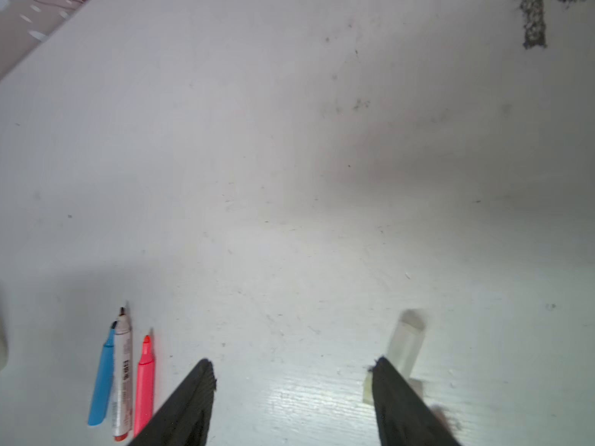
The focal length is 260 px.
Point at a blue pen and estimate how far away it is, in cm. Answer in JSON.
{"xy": [103, 386], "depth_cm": 29.2}
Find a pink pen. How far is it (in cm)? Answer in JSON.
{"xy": [146, 367], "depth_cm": 26.3}
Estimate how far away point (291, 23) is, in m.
0.21
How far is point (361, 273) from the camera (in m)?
0.18
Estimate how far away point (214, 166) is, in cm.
24.1
